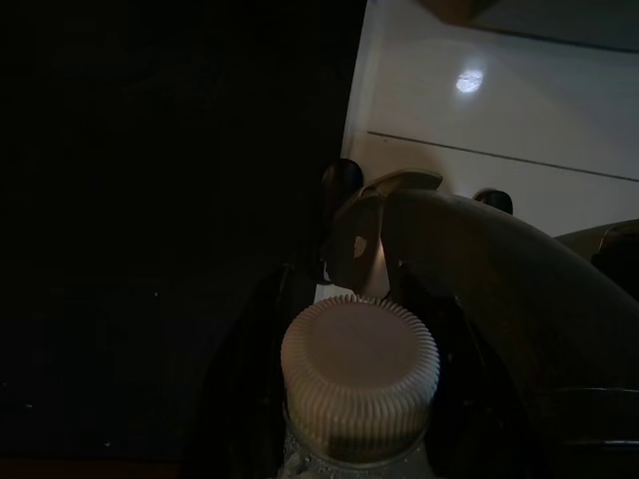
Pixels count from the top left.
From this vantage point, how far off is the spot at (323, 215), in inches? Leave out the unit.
24.6

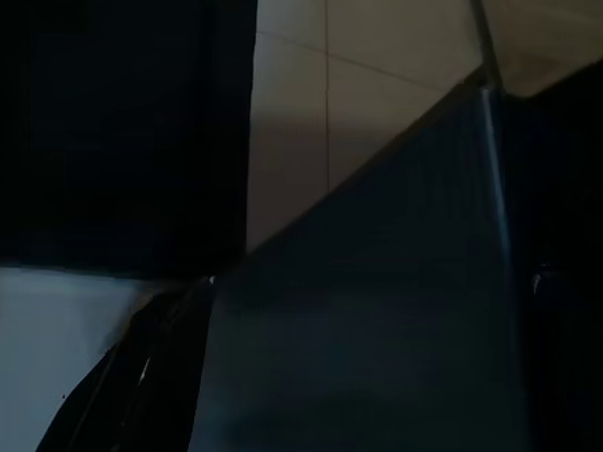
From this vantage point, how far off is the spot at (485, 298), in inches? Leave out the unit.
4.9

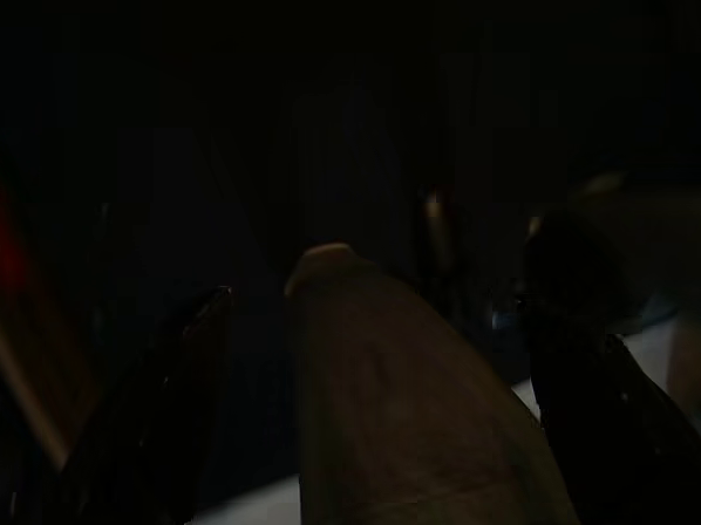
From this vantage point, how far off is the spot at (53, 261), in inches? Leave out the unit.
20.5

